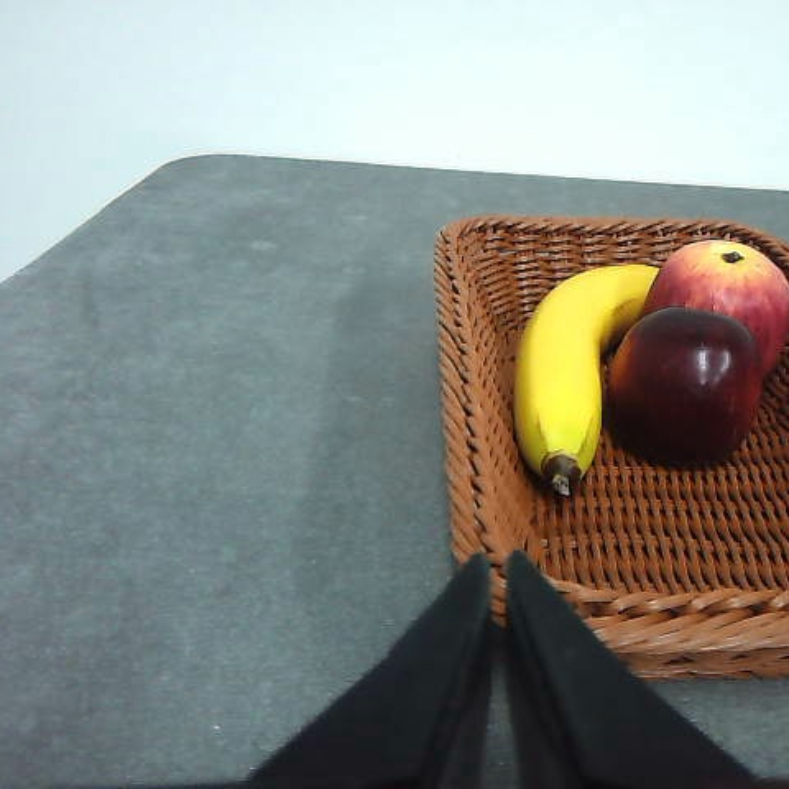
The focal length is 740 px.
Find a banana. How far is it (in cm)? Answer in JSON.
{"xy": [564, 369], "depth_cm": 31.2}
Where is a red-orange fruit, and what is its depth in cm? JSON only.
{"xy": [724, 286], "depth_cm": 33.9}
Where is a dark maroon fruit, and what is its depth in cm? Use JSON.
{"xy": [684, 382], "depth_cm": 29.8}
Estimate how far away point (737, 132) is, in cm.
69.6
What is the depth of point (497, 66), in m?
0.662
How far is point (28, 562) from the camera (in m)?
0.271
